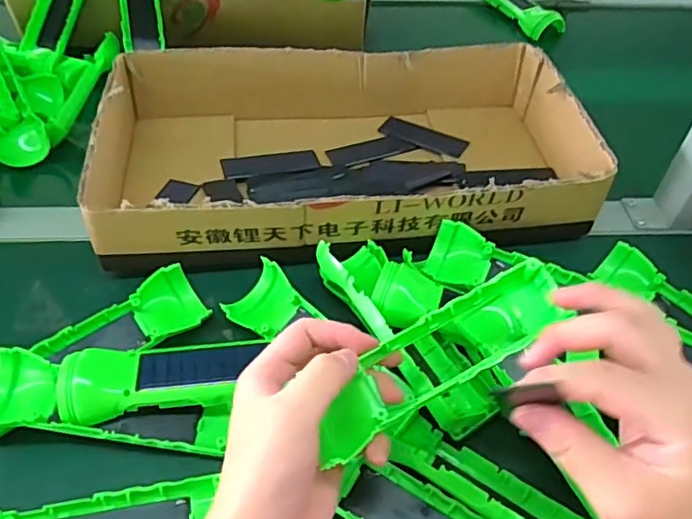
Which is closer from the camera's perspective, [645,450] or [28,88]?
[645,450]

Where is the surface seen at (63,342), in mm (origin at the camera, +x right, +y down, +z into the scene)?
(-199, 58, 412)

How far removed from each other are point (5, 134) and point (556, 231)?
1.736 feet

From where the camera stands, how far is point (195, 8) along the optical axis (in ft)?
2.194

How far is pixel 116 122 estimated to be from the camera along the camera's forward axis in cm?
50.5

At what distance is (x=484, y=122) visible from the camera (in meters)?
0.618

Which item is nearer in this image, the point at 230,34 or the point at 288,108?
the point at 288,108

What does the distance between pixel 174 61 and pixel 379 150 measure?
0.216 m

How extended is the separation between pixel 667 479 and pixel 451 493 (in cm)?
13.2

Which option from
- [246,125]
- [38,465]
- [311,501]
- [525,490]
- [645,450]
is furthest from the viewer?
[246,125]

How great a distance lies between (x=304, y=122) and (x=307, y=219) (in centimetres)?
21.5

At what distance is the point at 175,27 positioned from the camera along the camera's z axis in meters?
0.680

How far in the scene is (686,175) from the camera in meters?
0.497

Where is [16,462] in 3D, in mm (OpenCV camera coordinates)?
(-221, 136, 393)

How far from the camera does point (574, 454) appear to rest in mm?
254

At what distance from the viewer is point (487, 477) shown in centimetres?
36.6

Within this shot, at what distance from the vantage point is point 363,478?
0.362 m

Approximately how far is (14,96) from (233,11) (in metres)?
0.252

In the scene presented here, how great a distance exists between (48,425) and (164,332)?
0.092 metres

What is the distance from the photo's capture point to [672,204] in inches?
20.40

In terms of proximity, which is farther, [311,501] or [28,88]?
[28,88]

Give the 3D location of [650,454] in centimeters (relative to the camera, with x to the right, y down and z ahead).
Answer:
(13.1, 8.4, 24.9)

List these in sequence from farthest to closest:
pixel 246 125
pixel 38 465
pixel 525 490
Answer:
1. pixel 246 125
2. pixel 38 465
3. pixel 525 490
